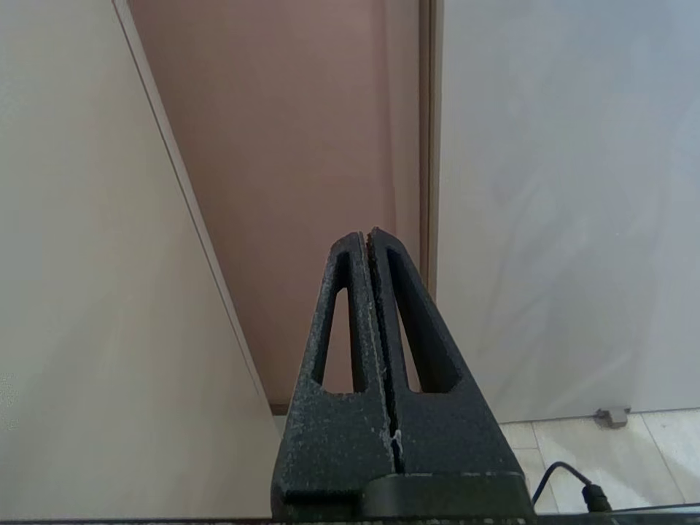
- Along the viewing direction, how far away is point (150, 23) (centimeters)? Just the number.
= 50.6
- Estimate the extra distance from the camera to point (496, 187) compared with point (79, 378). Measure in centimeters. Just the number.
= 29.8
- Compute the depth of the door stop @ (611, 415) in camera coordinates. Measure in centimeters. Just the number.
= 84.0
- How far is point (150, 23) to point (285, 300) (centimeters)? Just the number.
= 44.5
- From this vantage point, how far off is point (44, 464) (centimeters)? Just the number.
= 28.8
- How far is it from point (496, 187) over to the door stop @ (611, 415) (centimeters)? Just the number.
= 49.9
- Can you measure point (674, 248) to point (512, 271) (centimeters)? Just the number.
= 21.4
